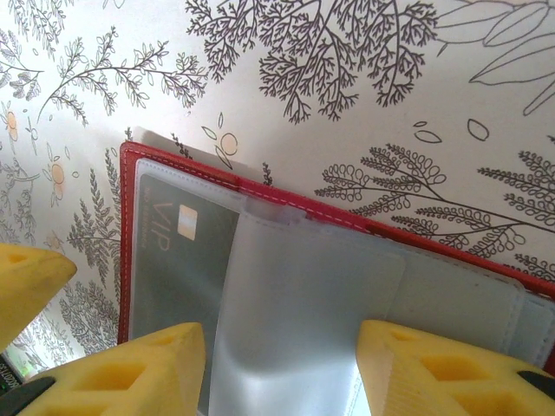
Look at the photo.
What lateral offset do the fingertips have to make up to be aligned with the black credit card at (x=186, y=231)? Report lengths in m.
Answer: Around 0.034 meters to the left.
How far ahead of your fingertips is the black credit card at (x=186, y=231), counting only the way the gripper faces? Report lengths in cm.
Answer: 3.4 centimeters.
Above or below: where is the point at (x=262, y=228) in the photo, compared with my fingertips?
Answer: In the photo, the point at (x=262, y=228) is above the fingertips.
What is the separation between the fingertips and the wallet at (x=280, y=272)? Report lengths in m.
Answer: The gap is 0.018 meters.
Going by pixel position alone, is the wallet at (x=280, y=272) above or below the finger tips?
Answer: In the photo, the wallet at (x=280, y=272) is above the finger tips.
